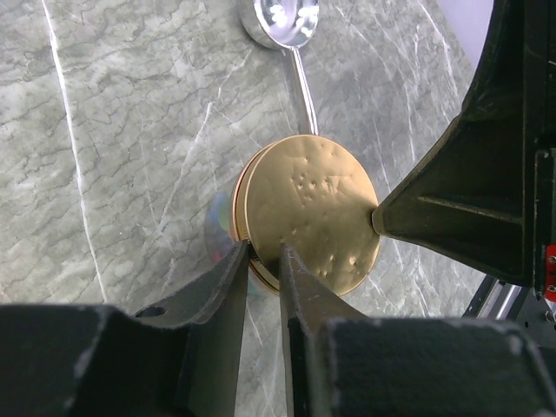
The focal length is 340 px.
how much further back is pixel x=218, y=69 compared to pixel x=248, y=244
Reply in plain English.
Around 8.7 cm deeper.
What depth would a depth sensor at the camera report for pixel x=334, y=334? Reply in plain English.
I'd estimate 3.3 cm.
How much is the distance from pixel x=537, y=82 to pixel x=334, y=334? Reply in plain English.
Close to 10.2 cm.
